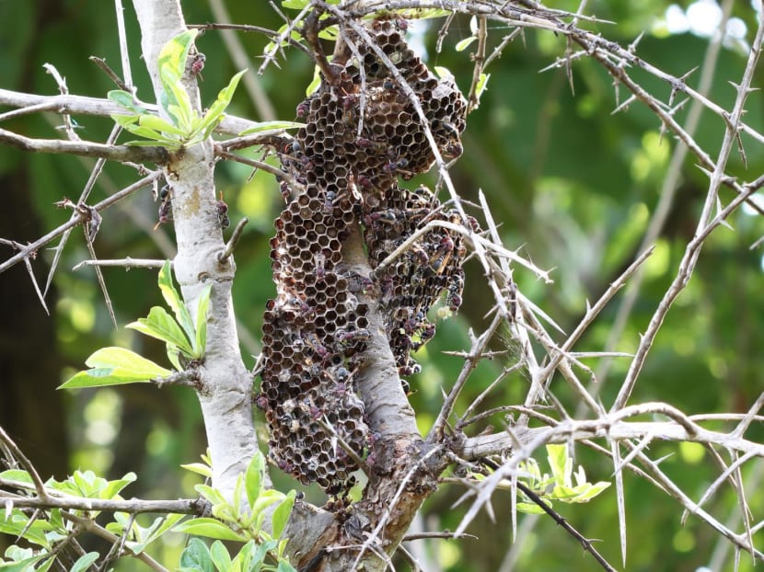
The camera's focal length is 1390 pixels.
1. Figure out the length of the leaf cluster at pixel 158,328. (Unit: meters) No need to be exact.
0.06 m, roughly.
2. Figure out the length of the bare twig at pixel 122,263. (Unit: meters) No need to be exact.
0.03 m, roughly.
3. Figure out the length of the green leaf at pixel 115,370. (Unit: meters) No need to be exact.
0.04 m, roughly.
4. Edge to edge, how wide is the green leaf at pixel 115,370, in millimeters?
About 12 mm, judging by the image.
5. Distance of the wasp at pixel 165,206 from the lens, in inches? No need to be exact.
I'd estimate 20 in.
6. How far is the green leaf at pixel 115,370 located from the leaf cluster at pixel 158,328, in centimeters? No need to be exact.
My estimate is 2 cm.
